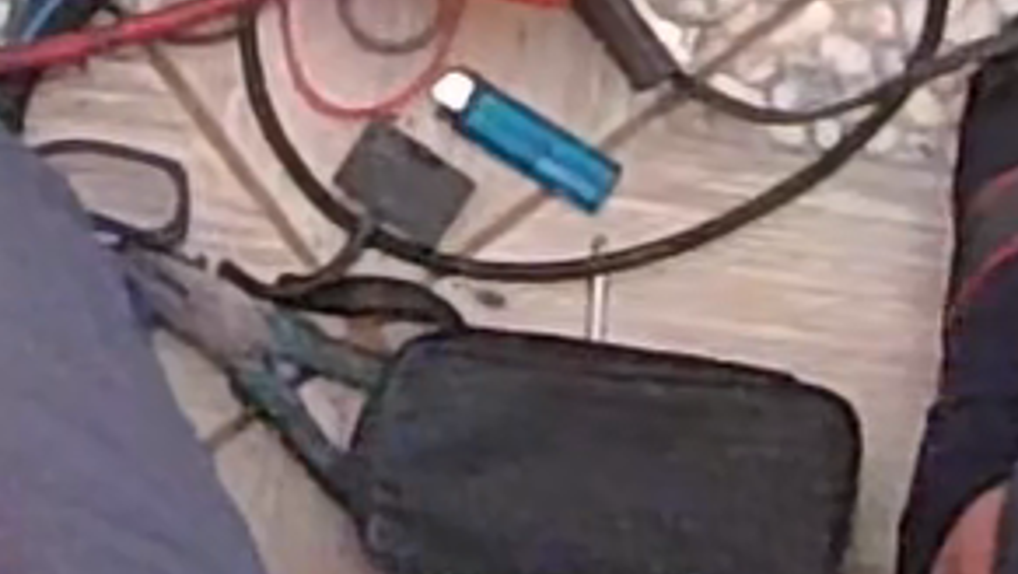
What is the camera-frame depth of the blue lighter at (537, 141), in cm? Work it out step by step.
Edge pixels: (434, 82), (614, 194)
True size parallel to the image plane ≈ 8.4 cm
Size in the image = √((614 − 434)² + (194 − 82)²) = 212 px
Focal length ≈ 2210 px
Distance from the camera = focal length × true size ÷ size in the image = 2210 × 8.4 ÷ 212 = 87.6 cm
